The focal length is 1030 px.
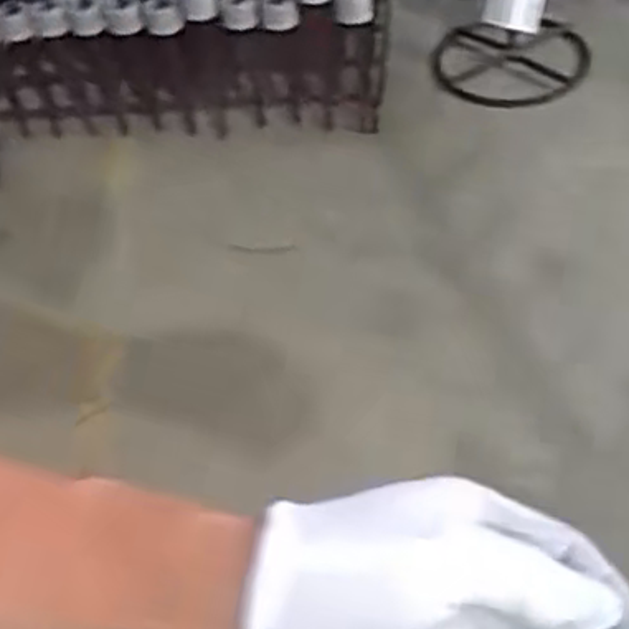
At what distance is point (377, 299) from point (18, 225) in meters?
0.414

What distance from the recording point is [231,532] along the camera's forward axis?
34.0cm

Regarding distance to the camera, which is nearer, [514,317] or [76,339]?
[514,317]

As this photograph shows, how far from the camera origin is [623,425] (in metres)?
0.917

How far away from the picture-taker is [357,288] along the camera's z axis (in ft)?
3.531

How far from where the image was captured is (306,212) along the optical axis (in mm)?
1155

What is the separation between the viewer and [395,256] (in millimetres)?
1102

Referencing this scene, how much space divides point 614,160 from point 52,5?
64.7 cm

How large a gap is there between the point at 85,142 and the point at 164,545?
101.4 cm

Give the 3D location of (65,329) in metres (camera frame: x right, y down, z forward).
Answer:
(-0.266, 0.016, 1.134)

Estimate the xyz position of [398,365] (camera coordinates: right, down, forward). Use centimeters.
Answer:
(8.3, 5.0, 101.0)

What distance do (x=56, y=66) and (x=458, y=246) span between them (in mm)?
597

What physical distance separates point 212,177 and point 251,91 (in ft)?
0.373

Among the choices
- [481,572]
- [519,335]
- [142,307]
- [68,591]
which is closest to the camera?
[481,572]

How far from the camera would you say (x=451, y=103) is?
51.46 inches

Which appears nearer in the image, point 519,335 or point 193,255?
point 519,335

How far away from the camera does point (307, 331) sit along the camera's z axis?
3.464 ft

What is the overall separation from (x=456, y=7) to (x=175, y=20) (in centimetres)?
52.9

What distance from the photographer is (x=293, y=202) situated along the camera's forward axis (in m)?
1.169

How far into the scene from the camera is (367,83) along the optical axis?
127.7 centimetres

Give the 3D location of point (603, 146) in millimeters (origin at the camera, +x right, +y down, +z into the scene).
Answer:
(336, -196, 1180)

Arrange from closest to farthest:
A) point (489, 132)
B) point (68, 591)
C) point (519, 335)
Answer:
point (68, 591), point (519, 335), point (489, 132)

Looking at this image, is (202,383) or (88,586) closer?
(88,586)
